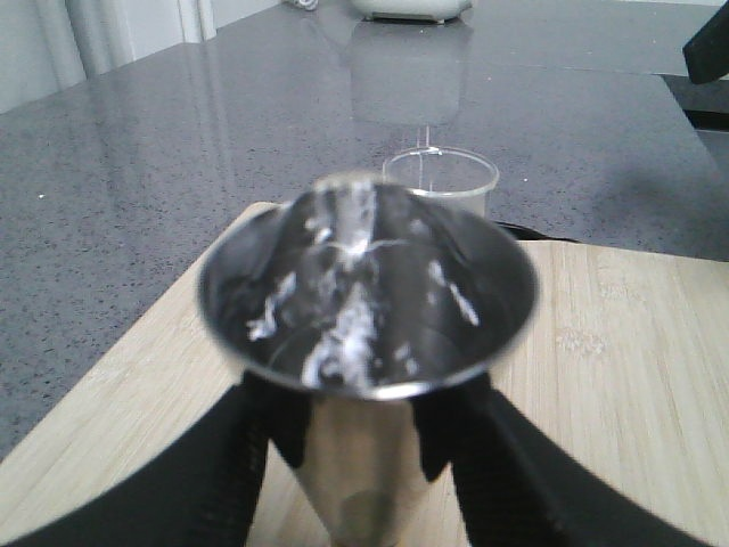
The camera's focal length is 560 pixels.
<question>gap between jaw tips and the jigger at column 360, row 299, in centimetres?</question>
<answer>about 2.4 centimetres</answer>
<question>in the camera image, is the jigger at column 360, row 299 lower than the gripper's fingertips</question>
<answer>no</answer>
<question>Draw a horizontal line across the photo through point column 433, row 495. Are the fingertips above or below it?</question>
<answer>above</answer>
